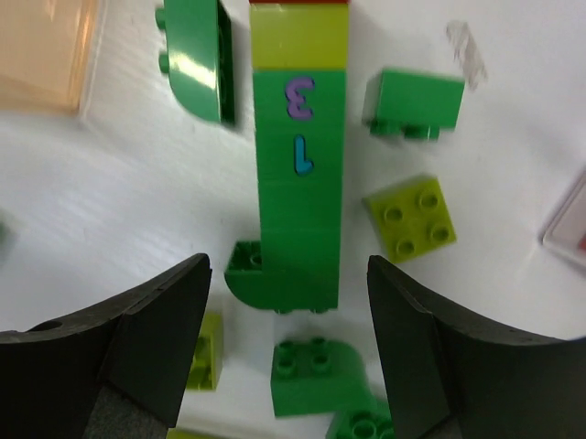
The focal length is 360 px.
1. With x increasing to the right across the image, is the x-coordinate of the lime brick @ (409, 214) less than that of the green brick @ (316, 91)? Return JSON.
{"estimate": "no"}
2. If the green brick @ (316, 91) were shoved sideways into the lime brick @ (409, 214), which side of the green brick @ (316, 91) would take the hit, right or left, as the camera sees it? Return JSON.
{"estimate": "right"}
